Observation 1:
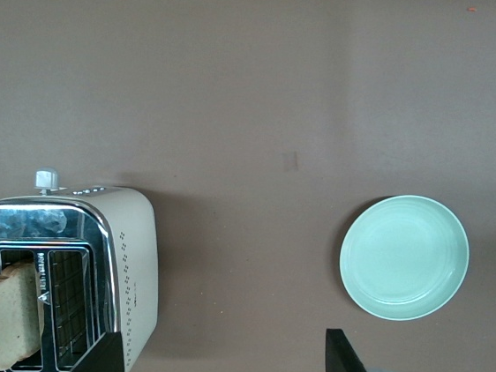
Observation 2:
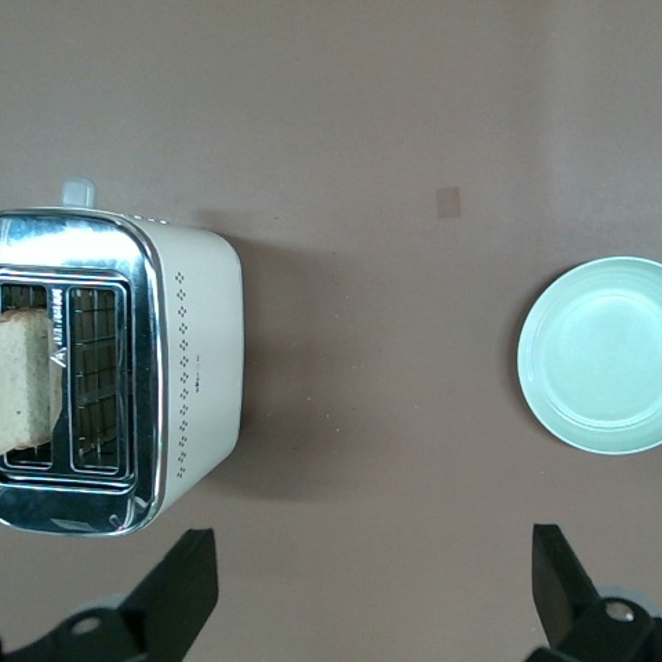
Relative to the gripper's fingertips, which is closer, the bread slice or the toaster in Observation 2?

The toaster

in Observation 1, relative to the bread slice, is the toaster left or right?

Right

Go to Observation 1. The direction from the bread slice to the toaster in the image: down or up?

Up

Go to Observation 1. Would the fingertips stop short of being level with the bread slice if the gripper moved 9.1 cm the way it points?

Yes

